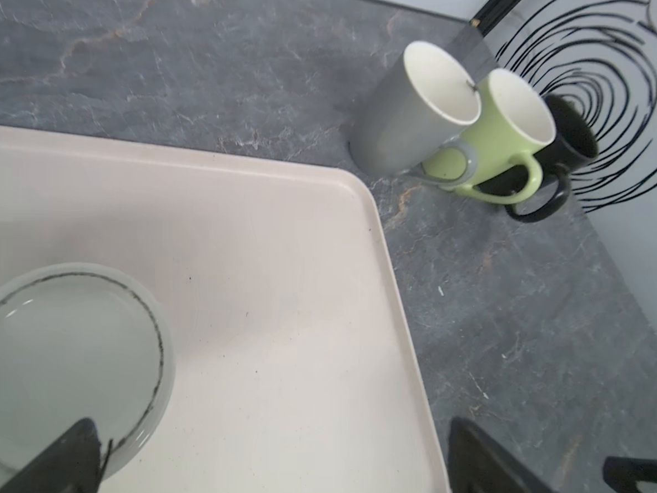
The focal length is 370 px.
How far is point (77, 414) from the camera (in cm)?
14.0
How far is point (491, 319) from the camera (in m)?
0.37
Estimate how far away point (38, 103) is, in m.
0.27
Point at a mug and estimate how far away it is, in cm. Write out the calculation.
Location: (404, 123)
Edges: (365, 104), (477, 118)
Span in pixels = √((477 - 365)² + (118 - 104)²) = 113 px
Actual span ≈ 9.3 cm
Distance from the camera = focal length · actual span / span in pixels = 370 · 9.3 / 113 = 30.5 cm
